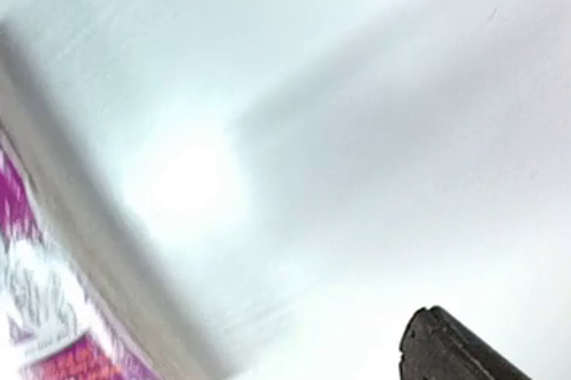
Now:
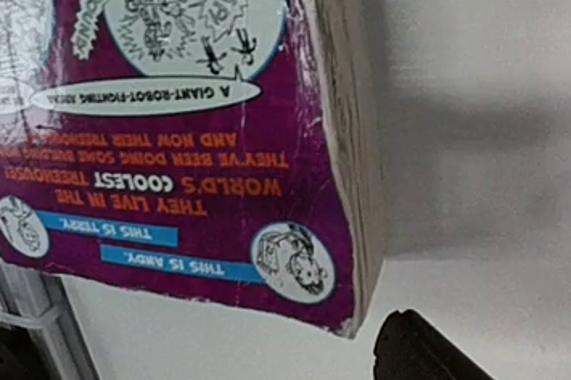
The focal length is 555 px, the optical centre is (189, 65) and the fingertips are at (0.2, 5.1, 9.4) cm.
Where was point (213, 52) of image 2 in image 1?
[61, 315]
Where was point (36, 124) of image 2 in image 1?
out of view
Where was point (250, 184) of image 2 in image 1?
[107, 370]
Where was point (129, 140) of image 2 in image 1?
[46, 371]
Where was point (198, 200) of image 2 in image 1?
out of view
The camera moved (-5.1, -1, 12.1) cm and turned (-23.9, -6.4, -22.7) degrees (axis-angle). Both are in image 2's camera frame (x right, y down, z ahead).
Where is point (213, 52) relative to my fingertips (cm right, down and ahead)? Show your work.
Same point in image 1: (61, 315)
Lens distortion: too large to triangulate
Estimated depth ≈ 11.7 cm
Right of the camera = (x - centre x) · depth / focal length = (213 - 189) · 11.7 / 555 = 0.5 cm
Down from the camera = (y - centre y) · depth / focal length = (52 - 65) · 11.7 / 555 = -0.3 cm
Offset = (right, down, depth) - fingertips = (0.5, -0.3, 11.7) - (0.2, 5.1, 9.4) = (0.3, -5.4, 2.3) cm
Is that point where the fingertips would close? no
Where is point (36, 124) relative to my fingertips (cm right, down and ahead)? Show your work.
Same point in image 1: out of view, so can't triangulate
Estimated depth ≈ 15.0 cm
Right of the camera ≈ -4.3 cm
Down from the camera ≈ 1.6 cm
Offset = (right, down, depth) - fingertips = (-4.3, 1.6, 15.0) - (0.2, 5.1, 9.4) = (-4.5, -3.5, 5.6) cm
Is that point where the fingertips would close? no
